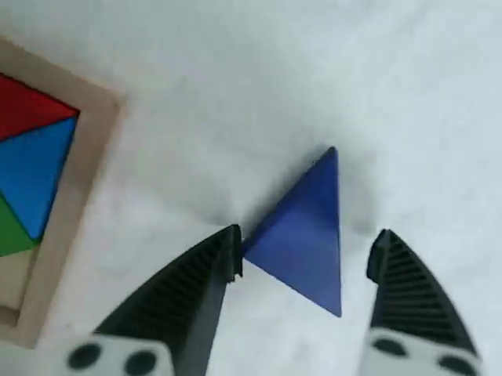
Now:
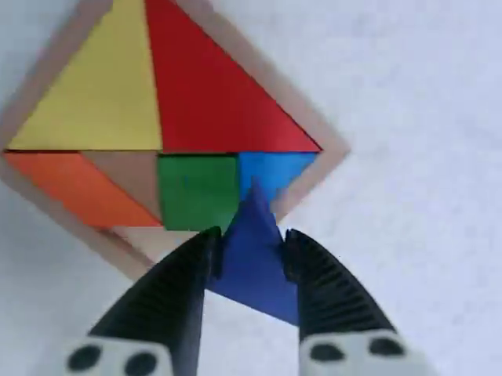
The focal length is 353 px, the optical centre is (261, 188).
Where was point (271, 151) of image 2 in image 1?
[12, 133]
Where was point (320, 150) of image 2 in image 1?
[77, 113]
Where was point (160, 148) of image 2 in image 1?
out of view
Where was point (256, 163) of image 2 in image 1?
[4, 155]
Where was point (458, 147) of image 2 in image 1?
[293, 42]
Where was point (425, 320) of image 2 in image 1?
[350, 295]
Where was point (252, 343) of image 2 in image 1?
hidden
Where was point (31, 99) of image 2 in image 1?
out of view
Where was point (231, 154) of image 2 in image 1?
out of view
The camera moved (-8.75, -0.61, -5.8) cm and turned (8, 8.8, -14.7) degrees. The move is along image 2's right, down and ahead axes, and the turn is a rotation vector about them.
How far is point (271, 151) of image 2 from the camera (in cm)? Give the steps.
Match in image 1: (12, 133)
Lens distortion: small
Corrected for the turn = (12, 133) rotated by (-8, -8.8, 14.7) degrees = (-52, 104)
Disparity in x = -52 - 271 = -323 px
Pixels from centre = -52 - 261 = -313 px
Depth = (focal length * move right - pixels from centre * move ahead) / disparity = (353 * (-8.75) - (-313) * (-5.8)) / (-323) = (-3088.75 - 1815.4) / (-323) = -4904.15 / (-323) = 15.2 cm
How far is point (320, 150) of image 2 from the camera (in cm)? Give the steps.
Match in image 1: (77, 113)
Lens distortion: small
Corrected for the turn = (77, 113) rotated by (-8, -8.8, 14.7) degrees = (31, 105)
Disparity in x = 31 - 320 = -289 px
Pixels from centre = 31 - 261 = -230 px
Depth = (focal length * move right - pixels from centre * move ahead) / disparity = (353 * (-8.75) - (-230) * (-5.8)) / (-289) = (-3088.75 - 1334) / (-289) = -4422.75 / (-289) = 15.3 cm
